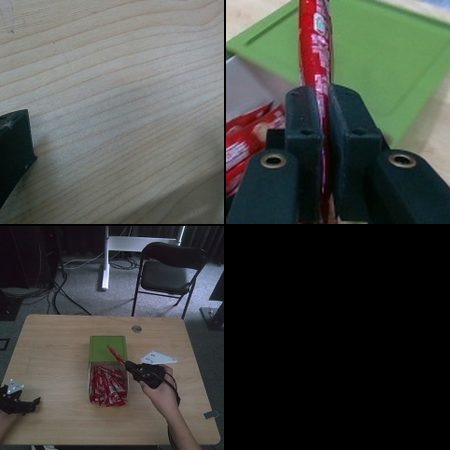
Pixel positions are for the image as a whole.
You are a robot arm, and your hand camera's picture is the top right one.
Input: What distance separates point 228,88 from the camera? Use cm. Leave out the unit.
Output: 23.4
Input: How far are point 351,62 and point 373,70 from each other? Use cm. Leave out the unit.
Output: 1.6
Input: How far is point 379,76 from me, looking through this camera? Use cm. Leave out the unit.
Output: 20.5
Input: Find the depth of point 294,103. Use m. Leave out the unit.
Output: 0.092
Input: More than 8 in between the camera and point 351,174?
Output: no
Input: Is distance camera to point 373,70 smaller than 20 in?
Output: yes
